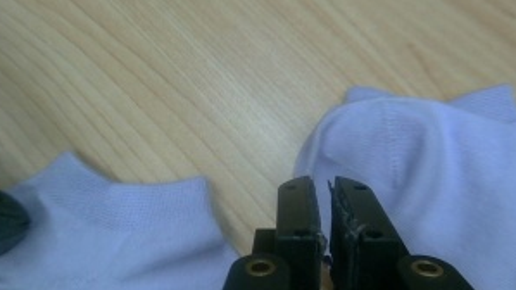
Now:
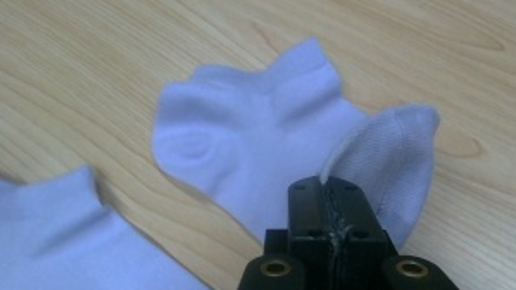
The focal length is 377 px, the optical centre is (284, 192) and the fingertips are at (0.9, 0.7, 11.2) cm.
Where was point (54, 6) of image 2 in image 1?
out of view
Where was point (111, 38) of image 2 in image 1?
[240, 20]
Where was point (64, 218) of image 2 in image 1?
[167, 239]
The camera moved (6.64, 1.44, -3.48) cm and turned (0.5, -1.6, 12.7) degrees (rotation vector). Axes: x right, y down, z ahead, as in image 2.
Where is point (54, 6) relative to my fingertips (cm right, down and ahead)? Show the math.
Same point in image 1: out of view, so can't triangulate
Depth by eye ≈ 22.8 cm
Right of the camera ≈ -14.1 cm
Down from the camera ≈ -11.5 cm
From the fingertips = (right, down, depth) − fingertips = (-14.1, -11.5, 22.8) − (0.9, 0.7, 11.2) = (-15.0, -12.2, 11.6) cm
Between the fingers? no
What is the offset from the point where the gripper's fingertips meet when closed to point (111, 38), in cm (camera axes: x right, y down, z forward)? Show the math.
Same point in image 1: (240, 20)
Lens distortion: small
Corrected for the turn = (240, 20) rotated by (-0.5, 1.6, -12.7) degrees = (215, 37)
Parallax in x = 215 − 111 = 104 px
Pixels from centre = 215 − 284 = -69 px
Depth = (focal length × move right − pixels from centre × move ahead) / parallax = (377 × 6.64 − (-69) × (-3.48)) / 104 = (2503.28 − 240.12) / 104 = 2263.16 / 104 = 21.8 cm
Right of the camera ≈ -10.1 cm
Down from the camera ≈ -9.0 cm
From the fingertips = (right, down, depth) − fingertips = (-10.1, -9.0, 21.8) − (0.9, 0.7, 11.2) = (-11.0, -9.7, 10.6) cm
Between the fingers? no
